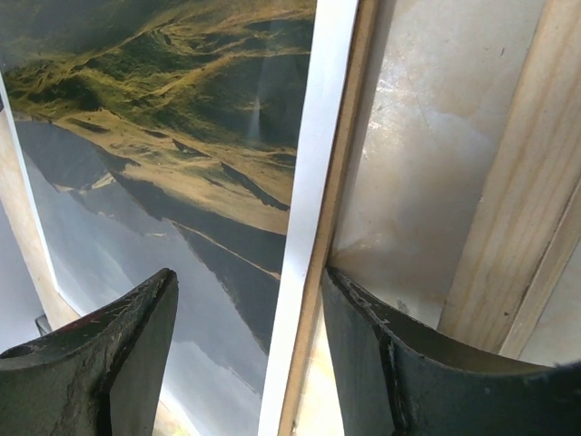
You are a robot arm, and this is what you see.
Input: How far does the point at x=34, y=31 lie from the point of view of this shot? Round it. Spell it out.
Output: nine inches
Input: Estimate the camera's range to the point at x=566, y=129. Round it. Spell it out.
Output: four inches
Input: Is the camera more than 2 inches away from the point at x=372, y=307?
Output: yes
